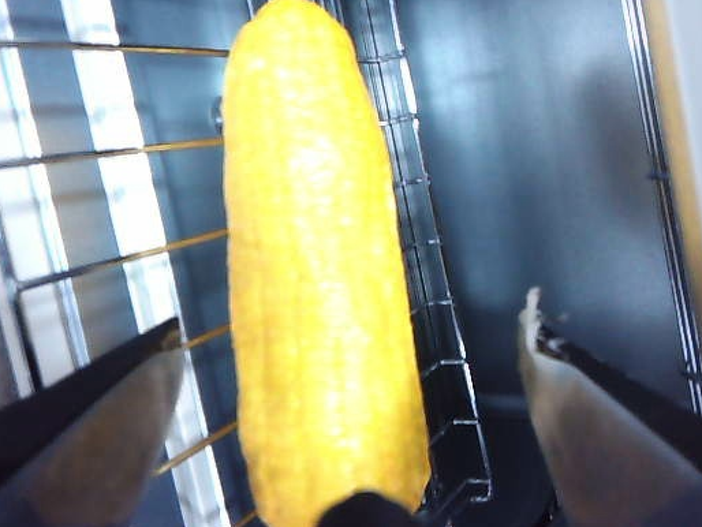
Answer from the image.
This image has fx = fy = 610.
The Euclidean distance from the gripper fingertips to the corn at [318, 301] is 0.02 m.
